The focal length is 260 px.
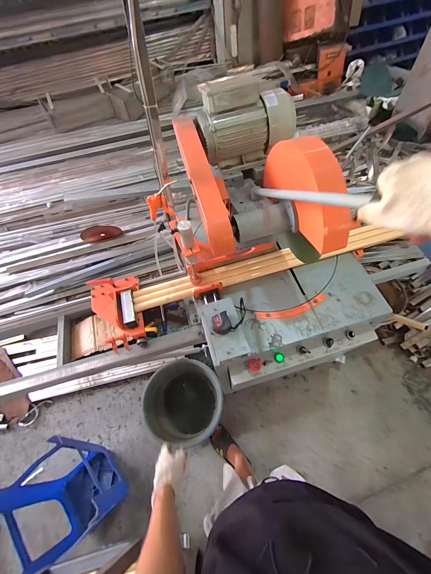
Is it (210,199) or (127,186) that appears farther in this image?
(127,186)

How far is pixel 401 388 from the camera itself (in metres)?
1.468

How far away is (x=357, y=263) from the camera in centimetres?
97.2

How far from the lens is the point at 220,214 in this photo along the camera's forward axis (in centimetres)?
72.2

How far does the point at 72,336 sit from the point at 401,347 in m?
1.694

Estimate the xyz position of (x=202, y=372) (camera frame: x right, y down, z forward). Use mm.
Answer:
(-76, 490, 1485)

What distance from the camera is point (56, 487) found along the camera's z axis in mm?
1199

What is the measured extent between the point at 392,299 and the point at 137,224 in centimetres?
171.7

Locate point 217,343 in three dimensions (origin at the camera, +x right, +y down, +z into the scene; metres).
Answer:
(0.005, 0.181, 0.829)

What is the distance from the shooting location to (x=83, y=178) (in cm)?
226.9

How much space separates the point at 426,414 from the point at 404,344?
0.367m

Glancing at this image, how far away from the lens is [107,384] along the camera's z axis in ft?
5.135

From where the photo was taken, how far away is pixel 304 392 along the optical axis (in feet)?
4.689

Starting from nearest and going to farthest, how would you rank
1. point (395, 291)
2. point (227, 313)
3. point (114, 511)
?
point (227, 313) → point (114, 511) → point (395, 291)

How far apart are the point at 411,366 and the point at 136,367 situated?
5.146 ft

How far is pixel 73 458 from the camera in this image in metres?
1.385

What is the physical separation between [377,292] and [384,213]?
2.400 ft

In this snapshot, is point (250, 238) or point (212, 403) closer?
point (250, 238)

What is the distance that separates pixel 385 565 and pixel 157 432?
1318 millimetres

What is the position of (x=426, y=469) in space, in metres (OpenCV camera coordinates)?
(1.039, 0.899, 1.286)

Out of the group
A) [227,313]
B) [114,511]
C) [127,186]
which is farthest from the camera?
[127,186]

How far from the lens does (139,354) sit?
3.070 ft

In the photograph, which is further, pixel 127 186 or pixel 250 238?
pixel 127 186
